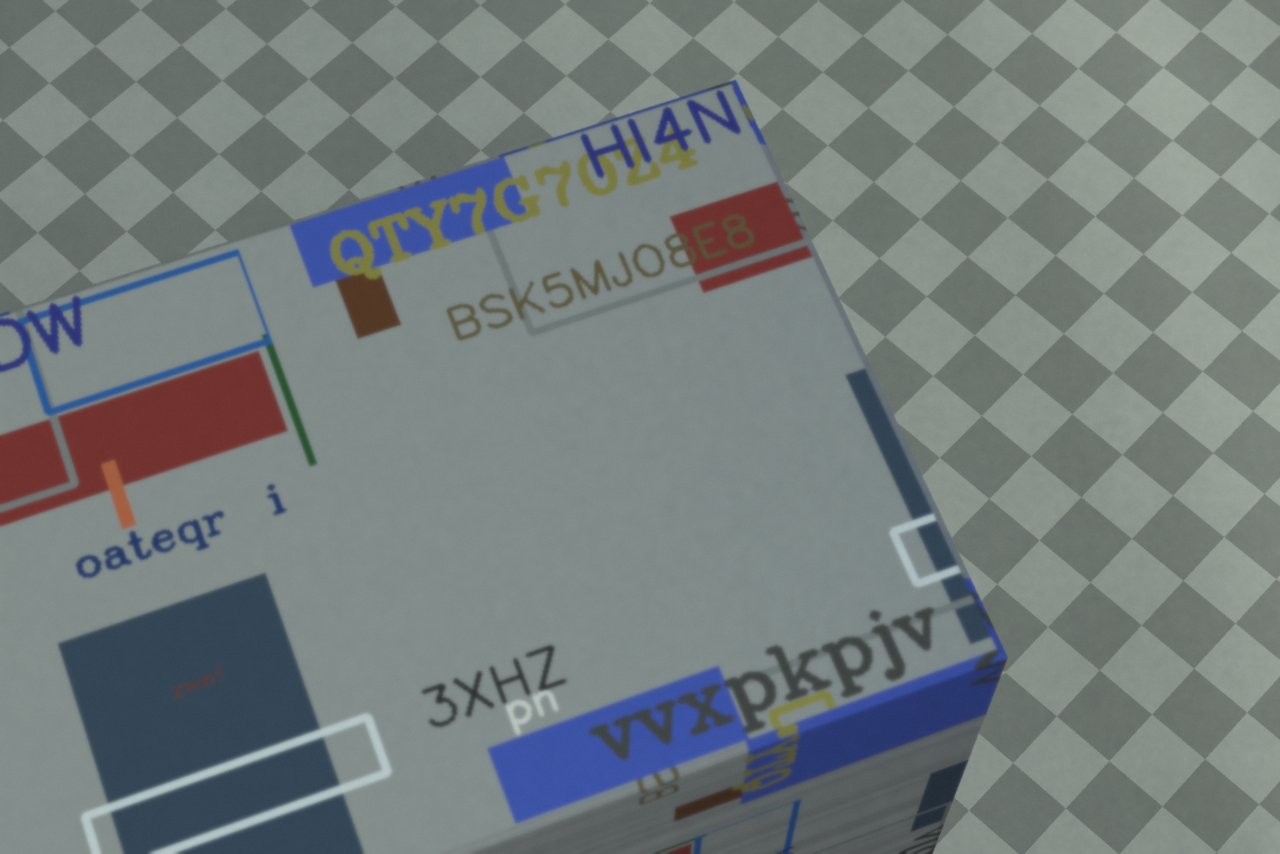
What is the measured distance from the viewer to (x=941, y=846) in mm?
400

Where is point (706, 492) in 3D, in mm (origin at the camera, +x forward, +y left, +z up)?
(242, -6, -6)

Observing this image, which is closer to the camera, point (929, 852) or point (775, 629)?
point (775, 629)

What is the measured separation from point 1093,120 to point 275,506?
0.808ft

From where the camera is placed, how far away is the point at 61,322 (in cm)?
24.8

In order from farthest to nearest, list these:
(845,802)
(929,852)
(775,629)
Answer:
(929,852) → (845,802) → (775,629)

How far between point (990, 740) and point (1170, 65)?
0.12m

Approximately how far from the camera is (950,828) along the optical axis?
401 millimetres

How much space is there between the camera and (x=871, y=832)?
27.1 centimetres

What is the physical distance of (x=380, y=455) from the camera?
243 millimetres

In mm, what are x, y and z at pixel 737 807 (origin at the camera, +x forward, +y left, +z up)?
(246, -9, -34)

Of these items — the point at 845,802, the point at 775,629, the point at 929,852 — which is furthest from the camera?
the point at 929,852

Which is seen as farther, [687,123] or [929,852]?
[929,852]

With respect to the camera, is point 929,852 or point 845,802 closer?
point 845,802

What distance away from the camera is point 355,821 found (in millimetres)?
228

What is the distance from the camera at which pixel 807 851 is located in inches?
10.58

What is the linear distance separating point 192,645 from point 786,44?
248mm

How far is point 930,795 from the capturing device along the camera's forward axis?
26.7 cm

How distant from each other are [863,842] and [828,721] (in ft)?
0.14

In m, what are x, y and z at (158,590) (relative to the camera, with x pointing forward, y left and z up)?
(0.237, 0.042, -0.014)

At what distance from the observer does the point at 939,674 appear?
9.26 inches

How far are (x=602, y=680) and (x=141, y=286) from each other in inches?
2.25
